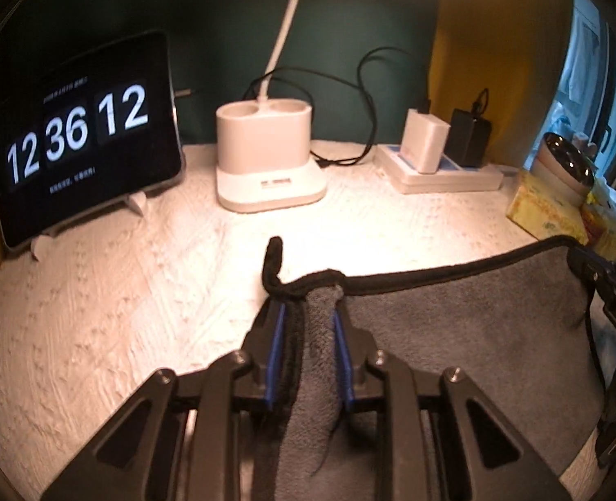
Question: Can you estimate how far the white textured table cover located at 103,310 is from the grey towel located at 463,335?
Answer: 0.238m.

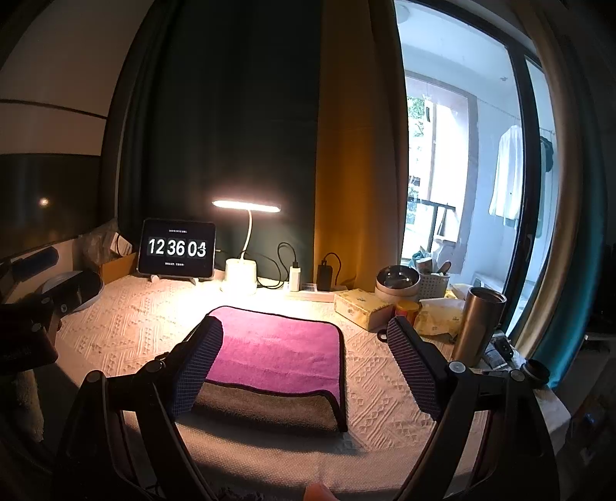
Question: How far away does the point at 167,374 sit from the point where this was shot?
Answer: 0.065m.

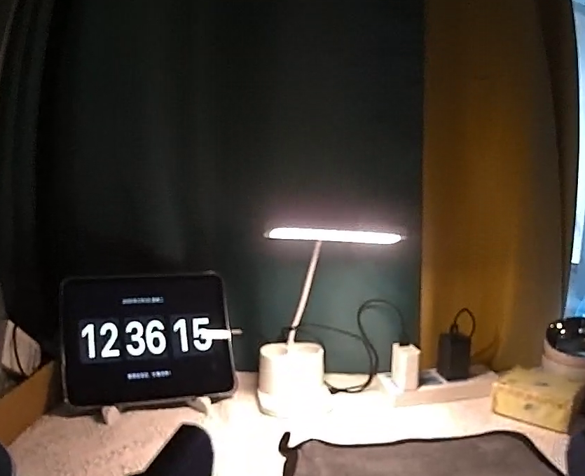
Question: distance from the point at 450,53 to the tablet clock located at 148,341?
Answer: 0.614m.

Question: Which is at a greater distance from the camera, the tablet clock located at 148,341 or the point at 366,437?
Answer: The tablet clock located at 148,341.

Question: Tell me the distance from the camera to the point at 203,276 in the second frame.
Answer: 0.663m.

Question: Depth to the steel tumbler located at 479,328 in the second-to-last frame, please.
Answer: 0.341m.

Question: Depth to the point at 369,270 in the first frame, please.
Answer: 0.171m.

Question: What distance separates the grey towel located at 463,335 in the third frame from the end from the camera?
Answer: 0.128m.

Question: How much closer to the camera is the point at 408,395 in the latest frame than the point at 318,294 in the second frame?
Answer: 0.087m.

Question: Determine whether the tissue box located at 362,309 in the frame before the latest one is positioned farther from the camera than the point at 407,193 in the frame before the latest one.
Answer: Nope.

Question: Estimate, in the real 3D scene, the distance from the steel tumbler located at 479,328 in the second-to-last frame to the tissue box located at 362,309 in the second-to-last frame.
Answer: 0.266m.

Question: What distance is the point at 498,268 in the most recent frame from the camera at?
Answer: 0.616m.

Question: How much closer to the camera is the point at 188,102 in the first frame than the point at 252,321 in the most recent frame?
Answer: 0.431m.

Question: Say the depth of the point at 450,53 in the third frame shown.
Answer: 0.598m.

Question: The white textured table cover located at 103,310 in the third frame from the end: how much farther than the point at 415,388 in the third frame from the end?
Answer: 0.065m.

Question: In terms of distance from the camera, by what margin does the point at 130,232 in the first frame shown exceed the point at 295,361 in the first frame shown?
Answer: 0.072m.

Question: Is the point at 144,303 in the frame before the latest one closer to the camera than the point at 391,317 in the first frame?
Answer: Nope.

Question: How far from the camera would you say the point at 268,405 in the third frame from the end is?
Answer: 0.064m.

